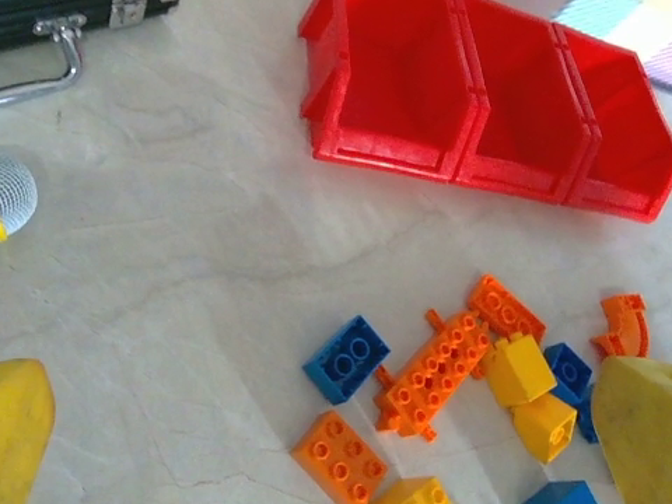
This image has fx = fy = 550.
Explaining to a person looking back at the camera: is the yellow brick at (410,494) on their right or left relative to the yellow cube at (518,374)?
Right.
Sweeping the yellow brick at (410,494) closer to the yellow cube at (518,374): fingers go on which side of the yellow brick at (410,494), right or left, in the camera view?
Left.
